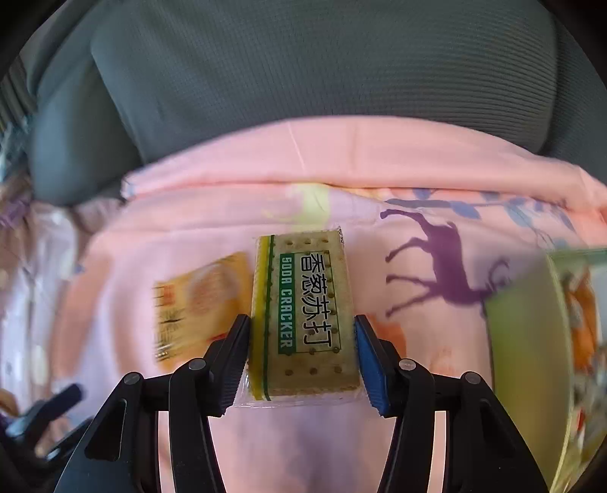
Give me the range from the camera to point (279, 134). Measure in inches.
I'd say 8.0 in.
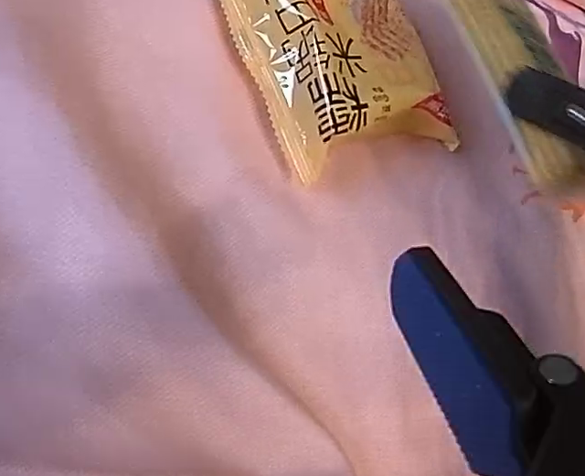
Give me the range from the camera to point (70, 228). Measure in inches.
I'd say 5.8 in.
